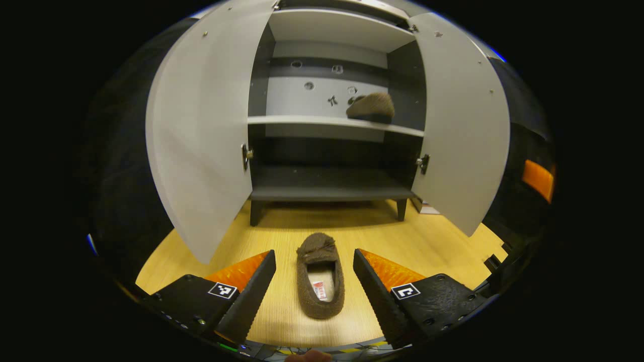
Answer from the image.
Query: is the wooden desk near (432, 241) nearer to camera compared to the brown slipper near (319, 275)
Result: no
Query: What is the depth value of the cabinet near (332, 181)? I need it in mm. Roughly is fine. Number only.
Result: 471
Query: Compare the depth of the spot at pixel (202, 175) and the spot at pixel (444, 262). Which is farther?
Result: spot at pixel (444, 262)
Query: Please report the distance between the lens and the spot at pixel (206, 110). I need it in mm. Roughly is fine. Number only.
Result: 143
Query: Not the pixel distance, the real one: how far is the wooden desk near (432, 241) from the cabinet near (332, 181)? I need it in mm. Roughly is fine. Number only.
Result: 381
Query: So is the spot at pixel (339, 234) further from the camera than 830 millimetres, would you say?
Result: no
